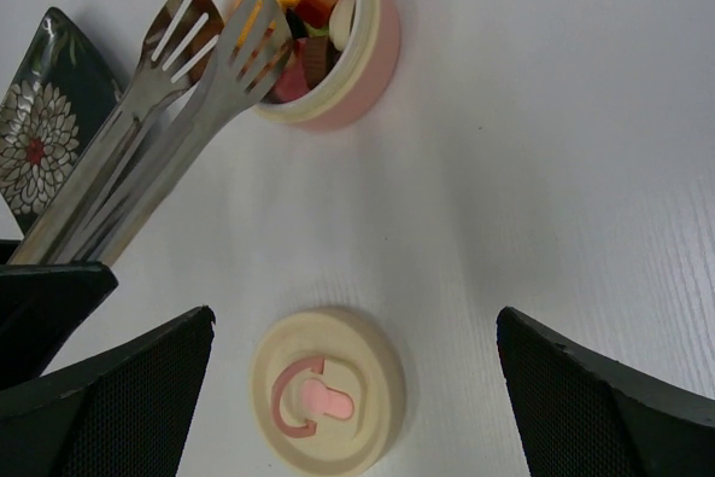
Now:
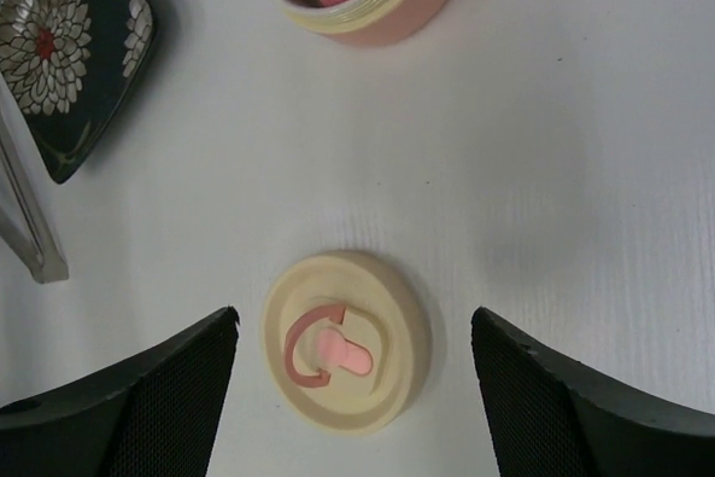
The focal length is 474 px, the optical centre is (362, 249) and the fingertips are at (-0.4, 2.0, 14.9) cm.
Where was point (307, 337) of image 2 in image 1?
[291, 390]
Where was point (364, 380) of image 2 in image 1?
[347, 425]
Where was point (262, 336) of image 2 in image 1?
[250, 394]
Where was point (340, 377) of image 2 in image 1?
[325, 424]
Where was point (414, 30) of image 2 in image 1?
[363, 113]
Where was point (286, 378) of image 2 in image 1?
[275, 431]
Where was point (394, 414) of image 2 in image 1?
[377, 456]
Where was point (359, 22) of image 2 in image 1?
[318, 110]
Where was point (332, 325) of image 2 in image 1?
[313, 375]
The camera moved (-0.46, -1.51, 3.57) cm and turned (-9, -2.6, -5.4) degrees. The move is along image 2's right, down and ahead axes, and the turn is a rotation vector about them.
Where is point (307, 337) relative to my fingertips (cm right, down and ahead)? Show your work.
Same point in image 1: (291, 390)
Lens distortion: small
Corrected for the turn = (291, 390) rotated by (9, 2.6, 5.4) degrees = (306, 306)
Shift in y = 306 − 337 = -31 px
Pixels from centre = 306 − 249 = 57 px
Depth = (focal length × move down − pixels from centre × move ahead) ÷ shift = (474 × (-1.51) − 57 × 3.57) ÷ (-31) = (-715.74 − 203.49) ÷ (-31) = -919.23 ÷ (-31) = 29.7 cm
Right of the camera = (x − centre x) × depth ÷ focal length = (307 − 362) × 29.7 ÷ 474 = -3.4 cm
Down from the camera = (y − centre y) × depth ÷ focal length = (337 − 249) × 29.7 ÷ 474 = 5.5 cm
Offset = (right, down, depth) − fingertips = (-3.4, 5.5, 29.7) − (-0.4, 2.0, 14.9) = (-3.0, 3.5, 14.8) cm
Would closing now pinch that exact spot? no
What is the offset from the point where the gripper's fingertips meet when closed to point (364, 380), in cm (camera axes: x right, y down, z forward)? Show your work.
Same point in image 1: (347, 425)
Lens distortion: small
Corrected for the turn = (347, 425) rotated by (9, 2.6, 5.4) degrees = (356, 343)
Shift in y = 343 − 380 = -37 px
Pixels from centre = 343 − 249 = 94 px
Depth = (focal length × move down − pixels from centre × move ahead) ÷ shift = (474 × (-1.51) − 94 × 3.57) ÷ (-37) = (-715.74 − 335.58) ÷ (-37) = -1051.32 ÷ (-37) = 28.4 cm
Right of the camera = (x − centre x) × depth ÷ focal length = (364 − 362) × 28.4 ÷ 474 = 0.1 cm
Down from the camera = (y − centre y) × depth ÷ focal length = (380 − 249) × 28.4 ÷ 474 = 7.8 cm
Offset = (right, down, depth) − fingertips = (0.1, 7.8, 28.4) − (-0.4, 2.0, 14.9) = (0.5, 5.8, 13.5) cm
Would closing now pinch that exact spot? no
